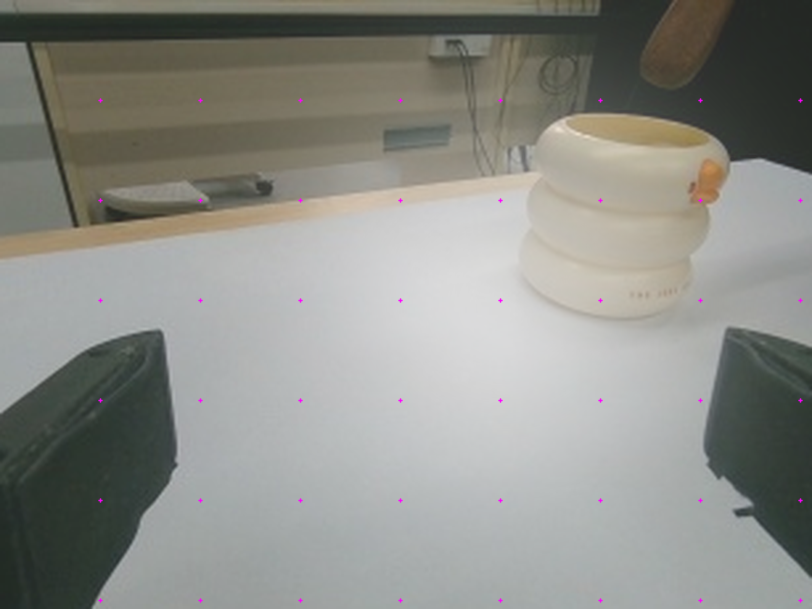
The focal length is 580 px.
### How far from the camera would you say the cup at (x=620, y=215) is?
~30.5 centimeters

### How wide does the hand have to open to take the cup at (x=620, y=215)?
~9.8 centimeters

